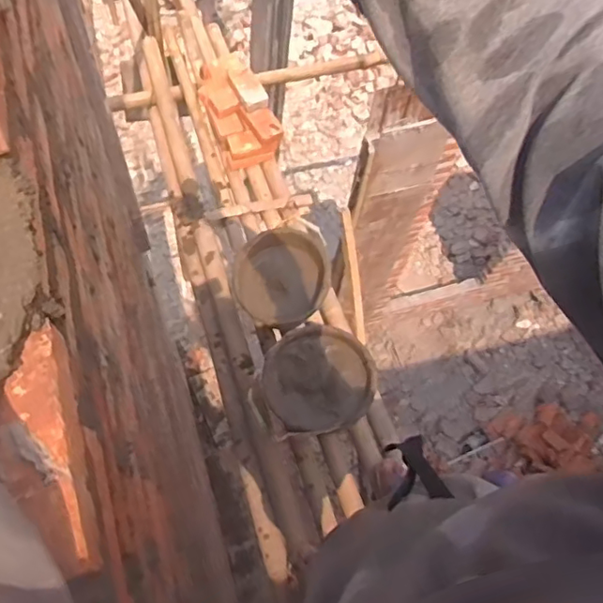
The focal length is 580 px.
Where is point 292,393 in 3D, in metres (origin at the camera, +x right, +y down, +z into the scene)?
(-0.023, 0.217, 1.374)

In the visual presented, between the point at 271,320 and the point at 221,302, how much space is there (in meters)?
0.221

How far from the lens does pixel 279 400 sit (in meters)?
1.377

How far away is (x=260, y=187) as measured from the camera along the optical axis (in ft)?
5.942

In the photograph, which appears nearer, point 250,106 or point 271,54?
point 250,106

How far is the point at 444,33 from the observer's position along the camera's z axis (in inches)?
11.71

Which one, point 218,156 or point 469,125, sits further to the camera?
point 218,156

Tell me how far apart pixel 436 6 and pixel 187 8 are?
1973 millimetres

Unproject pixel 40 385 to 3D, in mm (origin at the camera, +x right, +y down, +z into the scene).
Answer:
(-153, 50, 335)

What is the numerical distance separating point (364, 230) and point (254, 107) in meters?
0.834

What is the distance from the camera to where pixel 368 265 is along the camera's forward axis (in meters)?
2.570

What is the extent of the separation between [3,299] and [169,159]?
1.616m

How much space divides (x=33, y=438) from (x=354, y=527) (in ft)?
1.274

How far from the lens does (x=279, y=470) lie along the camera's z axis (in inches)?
56.05

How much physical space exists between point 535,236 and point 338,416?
3.548ft

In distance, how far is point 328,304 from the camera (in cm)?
164.9

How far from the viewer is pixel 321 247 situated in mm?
1532

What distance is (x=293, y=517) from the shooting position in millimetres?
1400

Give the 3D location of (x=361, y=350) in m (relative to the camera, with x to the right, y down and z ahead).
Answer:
(0.146, 0.119, 1.426)

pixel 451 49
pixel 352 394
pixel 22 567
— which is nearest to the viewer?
pixel 22 567

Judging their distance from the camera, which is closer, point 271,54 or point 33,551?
point 33,551

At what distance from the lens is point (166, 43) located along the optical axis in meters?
2.002

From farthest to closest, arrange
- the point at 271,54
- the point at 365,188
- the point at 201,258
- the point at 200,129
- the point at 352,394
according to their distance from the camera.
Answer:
the point at 271,54
the point at 365,188
the point at 200,129
the point at 201,258
the point at 352,394
